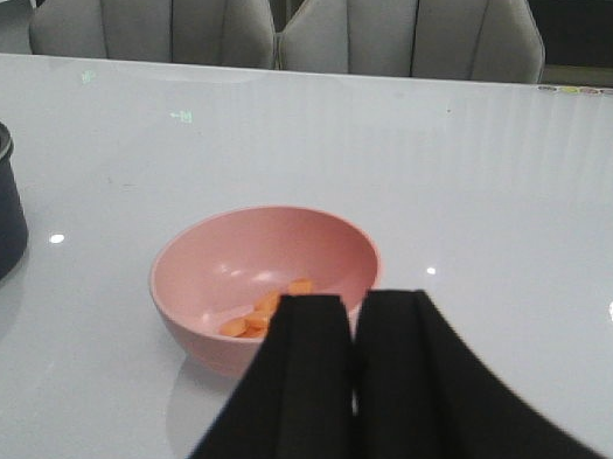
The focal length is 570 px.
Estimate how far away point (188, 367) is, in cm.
34.8
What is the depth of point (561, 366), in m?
0.354
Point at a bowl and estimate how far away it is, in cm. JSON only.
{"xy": [238, 256], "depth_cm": 40.1}
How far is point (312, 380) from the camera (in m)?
0.086
